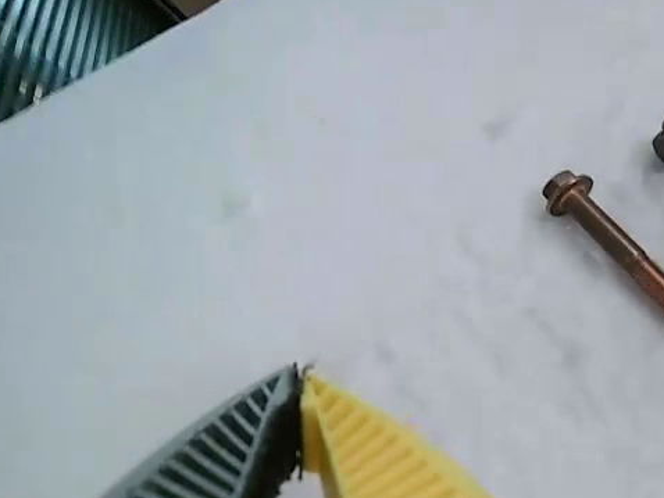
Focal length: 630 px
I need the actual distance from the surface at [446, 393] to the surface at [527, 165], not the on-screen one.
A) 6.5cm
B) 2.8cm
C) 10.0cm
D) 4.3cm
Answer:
C
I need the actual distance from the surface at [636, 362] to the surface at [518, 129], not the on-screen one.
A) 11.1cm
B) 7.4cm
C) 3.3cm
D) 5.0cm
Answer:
A
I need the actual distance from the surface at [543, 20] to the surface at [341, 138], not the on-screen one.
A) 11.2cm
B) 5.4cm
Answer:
A
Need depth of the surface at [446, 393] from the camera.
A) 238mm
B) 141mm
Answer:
A
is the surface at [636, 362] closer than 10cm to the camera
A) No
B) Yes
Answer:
A
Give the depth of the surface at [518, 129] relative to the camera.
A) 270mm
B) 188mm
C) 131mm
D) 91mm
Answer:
A
